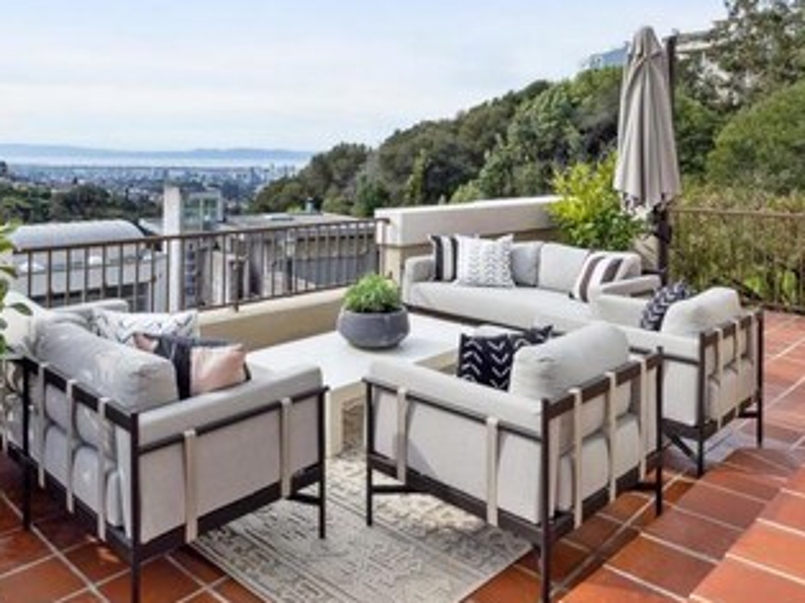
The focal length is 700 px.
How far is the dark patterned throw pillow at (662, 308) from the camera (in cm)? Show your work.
Edges: (682, 282), (641, 328)
True size ~ 33.3 cm
Size in pixels = sqrt((682 - 641)**2 + (328 - 282)**2) = 62 px
Depth = focal length * true size / size in pixels = 700 * 33.3 / 62 = 376.0 cm
